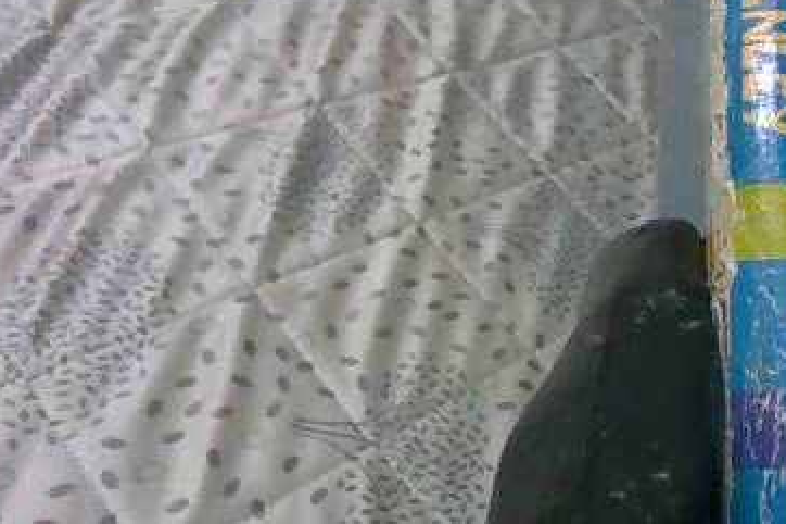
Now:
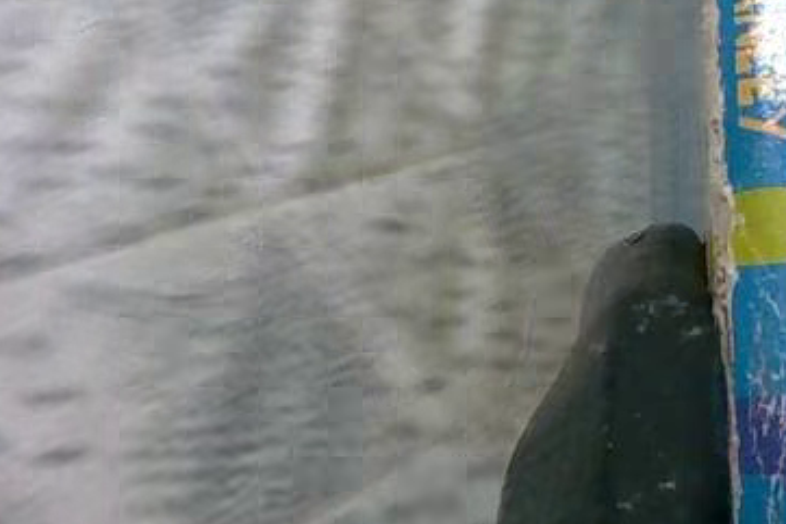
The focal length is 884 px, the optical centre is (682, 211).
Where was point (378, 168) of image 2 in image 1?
[258, 507]
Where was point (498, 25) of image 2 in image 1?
[392, 303]
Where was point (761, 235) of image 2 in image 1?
moved
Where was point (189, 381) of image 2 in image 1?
out of view
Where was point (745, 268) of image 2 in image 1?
moved
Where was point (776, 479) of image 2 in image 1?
moved
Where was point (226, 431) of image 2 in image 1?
out of view
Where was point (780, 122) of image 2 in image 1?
moved
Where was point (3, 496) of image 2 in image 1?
out of view
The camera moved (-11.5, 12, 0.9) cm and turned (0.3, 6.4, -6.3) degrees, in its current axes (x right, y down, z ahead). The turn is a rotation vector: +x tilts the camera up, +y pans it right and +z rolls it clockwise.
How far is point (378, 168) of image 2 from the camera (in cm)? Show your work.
Same point in image 1: (258, 507)
Lens distortion: small
Corrected for the turn = (258, 507) rotated by (-0.3, -6.4, 6.3) degrees = (95, 475)
Shift in y = 475 - 168 = 307 px
Pixels from centre = 475 - 211 = 264 px
Depth = (focal length * move down - pixels from centre * move ahead) / shift = (884 * 12 - 264 * 0.9) / 307 = (10608 - 237.6) / 307 = 10370.4 / 307 = 33.8 cm
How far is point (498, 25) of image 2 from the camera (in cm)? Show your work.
Same point in image 1: (392, 303)
Lens distortion: small
Corrected for the turn = (392, 303) rotated by (-0.3, -6.4, 6.3) degrees = (269, 272)
Shift in y = 272 - 25 = 247 px
Pixels from centre = 272 - 211 = 61 px
Depth = (focal length * move down - pixels from centre * move ahead) / shift = (884 * 12 - 61 * 0.9) / 247 = (10608 - 54.9) / 247 = 10553.1 / 247 = 42.7 cm
